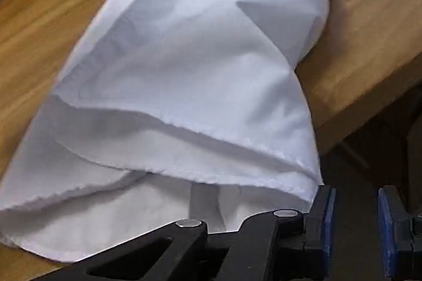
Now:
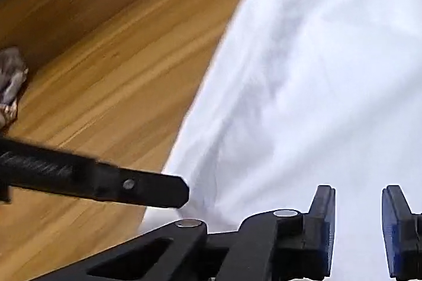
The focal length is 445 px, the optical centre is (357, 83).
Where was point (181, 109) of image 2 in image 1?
[78, 40]
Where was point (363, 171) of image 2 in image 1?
[221, 95]
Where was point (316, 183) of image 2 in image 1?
[176, 105]
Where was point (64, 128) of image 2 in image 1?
out of view
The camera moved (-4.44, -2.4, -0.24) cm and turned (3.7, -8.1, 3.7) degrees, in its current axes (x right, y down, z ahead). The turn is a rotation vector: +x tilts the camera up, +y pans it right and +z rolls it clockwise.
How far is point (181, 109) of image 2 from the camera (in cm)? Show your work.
Match in image 1: (78, 40)
Lens distortion: too large to triangulate
Depth by eye ≈ 38.0 cm
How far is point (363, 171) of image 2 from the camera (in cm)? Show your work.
Match in image 1: (221, 95)
Lens distortion: too large to triangulate
Depth by eye ≈ 25.1 cm
